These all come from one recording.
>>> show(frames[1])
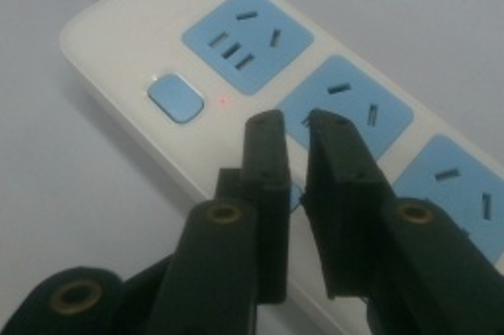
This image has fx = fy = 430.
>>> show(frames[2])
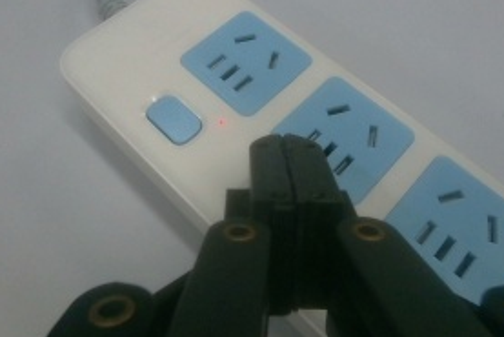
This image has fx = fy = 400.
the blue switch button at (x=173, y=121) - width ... 0.5 inches
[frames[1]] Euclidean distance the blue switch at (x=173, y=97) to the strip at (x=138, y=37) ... 1.1 inches
